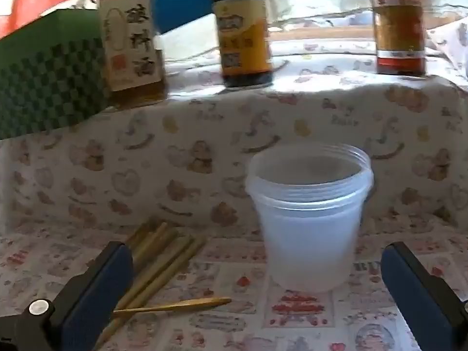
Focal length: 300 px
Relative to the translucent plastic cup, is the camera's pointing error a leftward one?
yes
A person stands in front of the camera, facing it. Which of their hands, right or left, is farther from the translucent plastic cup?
right
